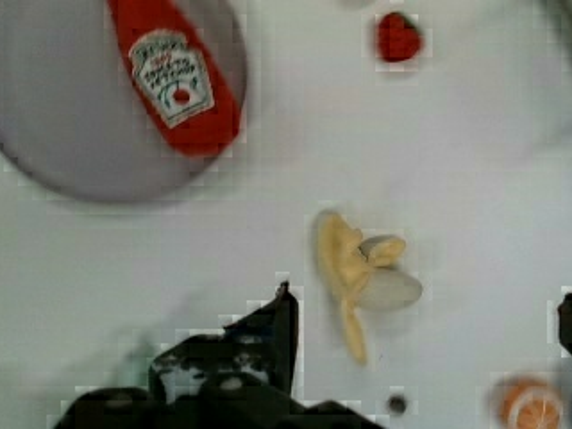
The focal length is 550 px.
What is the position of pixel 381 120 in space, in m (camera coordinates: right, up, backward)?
(0.089, 0.087, -0.508)

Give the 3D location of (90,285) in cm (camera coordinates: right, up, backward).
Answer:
(-17.8, -6.4, -51.7)

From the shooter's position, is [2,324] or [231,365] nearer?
[231,365]

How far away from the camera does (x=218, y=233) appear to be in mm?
513

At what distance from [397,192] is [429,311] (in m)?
0.115

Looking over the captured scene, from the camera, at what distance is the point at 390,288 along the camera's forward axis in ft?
1.629

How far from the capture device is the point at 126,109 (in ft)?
1.621

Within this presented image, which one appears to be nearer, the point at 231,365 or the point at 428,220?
the point at 231,365

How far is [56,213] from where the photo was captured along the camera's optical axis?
50.8cm

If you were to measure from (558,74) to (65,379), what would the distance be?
535mm

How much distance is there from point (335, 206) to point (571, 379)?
271 millimetres

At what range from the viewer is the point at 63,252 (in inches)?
20.21

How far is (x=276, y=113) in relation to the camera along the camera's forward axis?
50.8cm

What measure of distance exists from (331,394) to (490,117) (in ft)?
0.967

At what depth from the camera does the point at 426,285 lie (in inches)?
19.86

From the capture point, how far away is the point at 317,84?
0.508m

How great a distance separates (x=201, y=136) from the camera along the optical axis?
0.478m

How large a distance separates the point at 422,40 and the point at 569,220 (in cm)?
21.6

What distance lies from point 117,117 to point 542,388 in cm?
45.4

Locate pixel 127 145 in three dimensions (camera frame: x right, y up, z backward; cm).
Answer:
(-13.9, 6.1, -49.5)

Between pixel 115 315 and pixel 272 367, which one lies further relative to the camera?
pixel 115 315
